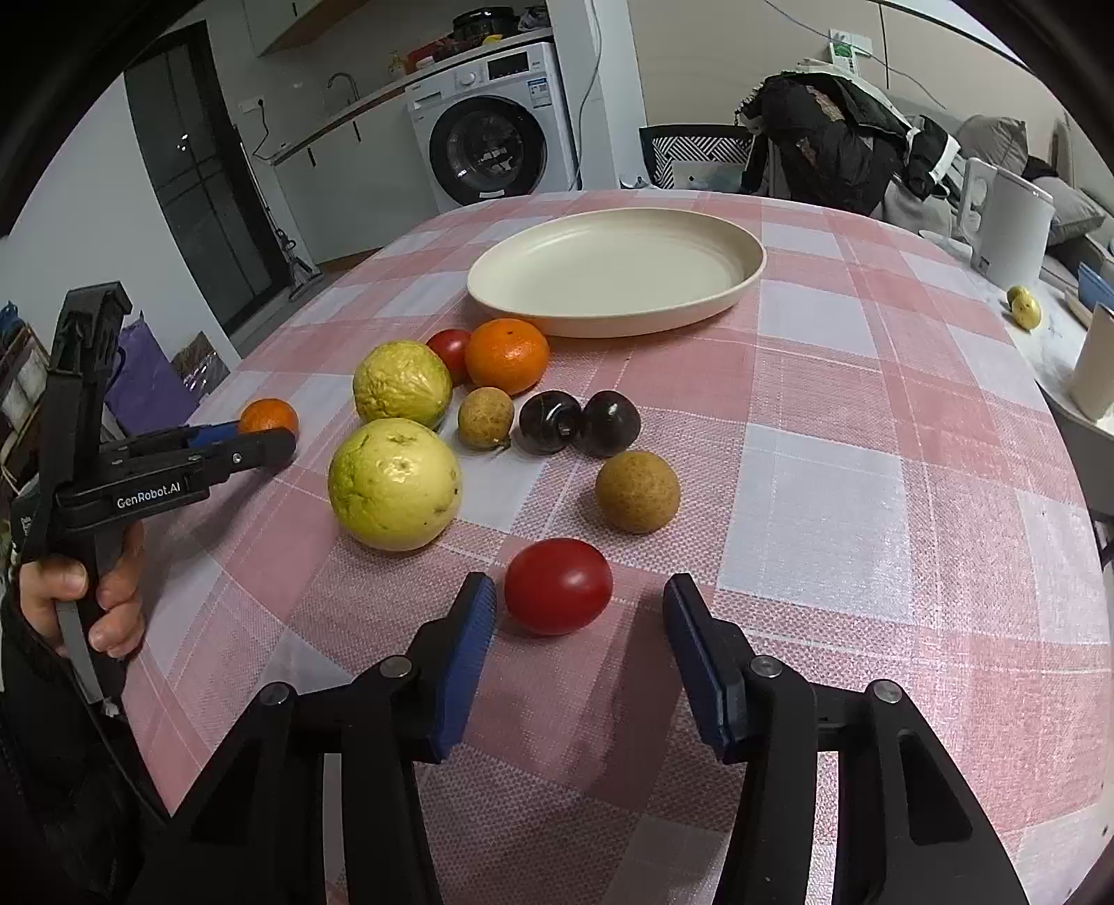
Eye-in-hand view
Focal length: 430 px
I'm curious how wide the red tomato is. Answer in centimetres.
~3 cm

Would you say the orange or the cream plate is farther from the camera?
The cream plate

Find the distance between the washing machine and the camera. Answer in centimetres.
~144 cm

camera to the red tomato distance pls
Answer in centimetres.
~12 cm

